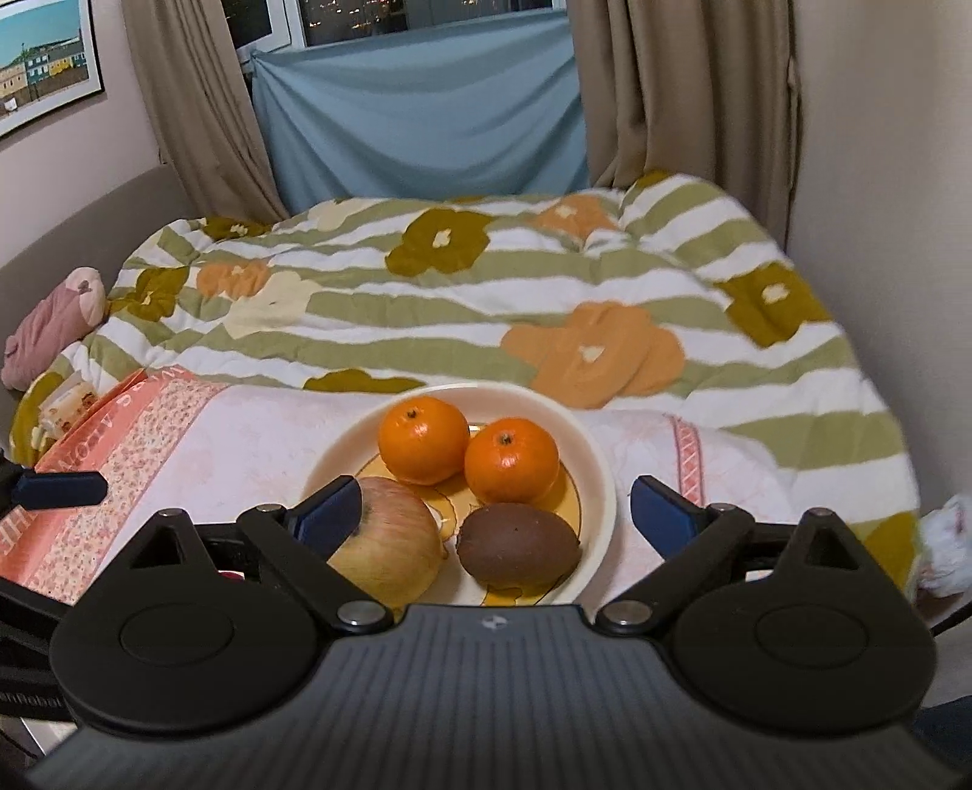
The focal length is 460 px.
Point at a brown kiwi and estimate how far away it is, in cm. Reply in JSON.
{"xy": [517, 544], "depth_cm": 22.4}
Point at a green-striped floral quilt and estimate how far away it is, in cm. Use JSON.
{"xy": [486, 292], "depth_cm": 81.3}
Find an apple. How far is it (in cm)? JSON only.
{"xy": [395, 547], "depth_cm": 20.3}
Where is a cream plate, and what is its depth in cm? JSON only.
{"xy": [603, 487], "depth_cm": 25.0}
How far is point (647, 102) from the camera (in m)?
0.903
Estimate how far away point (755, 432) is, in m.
0.491
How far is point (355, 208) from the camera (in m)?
1.193
